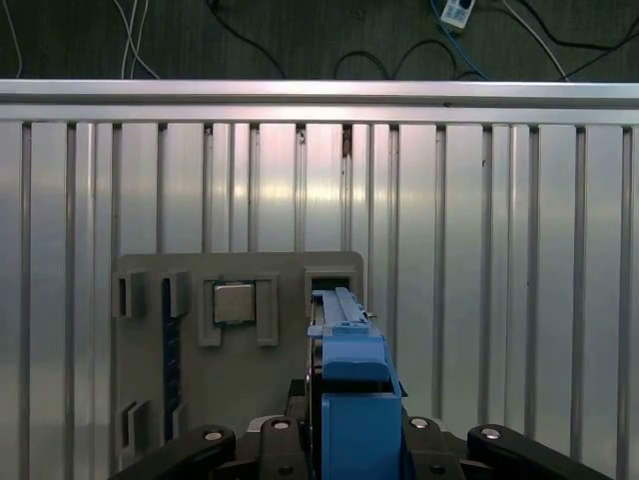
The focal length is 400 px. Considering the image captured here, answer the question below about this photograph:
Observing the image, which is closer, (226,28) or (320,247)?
(320,247)

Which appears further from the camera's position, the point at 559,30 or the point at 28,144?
the point at 559,30

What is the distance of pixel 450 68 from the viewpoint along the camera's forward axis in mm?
1168

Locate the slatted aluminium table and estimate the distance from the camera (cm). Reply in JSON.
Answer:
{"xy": [499, 251], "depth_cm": 33.8}

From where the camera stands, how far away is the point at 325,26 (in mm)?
1167

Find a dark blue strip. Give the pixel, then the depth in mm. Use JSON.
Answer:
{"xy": [172, 350], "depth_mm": 321}

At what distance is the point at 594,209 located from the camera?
337 millimetres

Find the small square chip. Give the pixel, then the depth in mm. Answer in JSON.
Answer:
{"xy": [235, 303], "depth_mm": 323}

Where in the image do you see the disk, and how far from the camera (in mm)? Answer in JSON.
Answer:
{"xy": [349, 401], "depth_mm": 107}

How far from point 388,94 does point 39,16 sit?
1.370m

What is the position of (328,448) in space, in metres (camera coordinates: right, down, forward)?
(0.003, 0.055, 0.106)

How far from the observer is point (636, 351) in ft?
1.101

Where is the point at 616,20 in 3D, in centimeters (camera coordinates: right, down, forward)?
(89.6, -67.0, 117.6)

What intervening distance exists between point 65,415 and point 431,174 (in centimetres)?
38.0

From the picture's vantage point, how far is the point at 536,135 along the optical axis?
1.119 feet

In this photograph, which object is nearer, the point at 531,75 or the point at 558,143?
the point at 558,143

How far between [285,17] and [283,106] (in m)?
0.999

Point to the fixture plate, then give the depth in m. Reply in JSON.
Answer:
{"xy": [141, 401], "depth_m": 0.333}

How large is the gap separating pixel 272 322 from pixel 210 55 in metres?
1.093

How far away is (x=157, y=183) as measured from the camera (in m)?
0.342

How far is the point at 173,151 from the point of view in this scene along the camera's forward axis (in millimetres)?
342

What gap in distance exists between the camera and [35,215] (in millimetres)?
343
